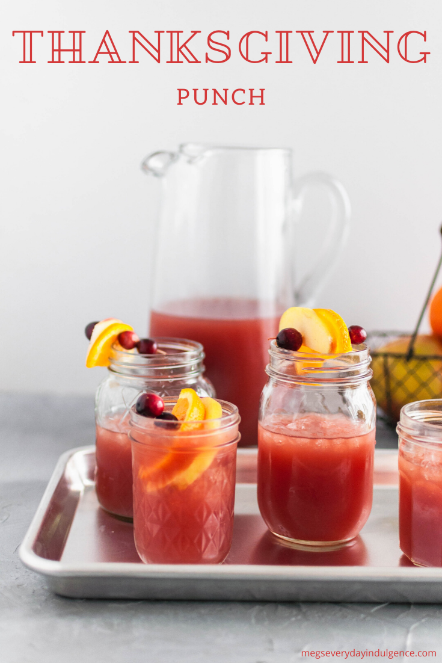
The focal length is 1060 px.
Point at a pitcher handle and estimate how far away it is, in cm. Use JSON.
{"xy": [331, 237], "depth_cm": 93.5}
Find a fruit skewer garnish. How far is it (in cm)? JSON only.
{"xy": [189, 422], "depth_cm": 63.6}
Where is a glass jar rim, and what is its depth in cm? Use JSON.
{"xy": [198, 433], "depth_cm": 63.5}
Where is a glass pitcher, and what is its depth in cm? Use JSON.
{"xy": [234, 260], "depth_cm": 86.2}
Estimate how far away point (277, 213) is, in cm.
87.5
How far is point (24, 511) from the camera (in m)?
0.770
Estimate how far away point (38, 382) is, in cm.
111.0
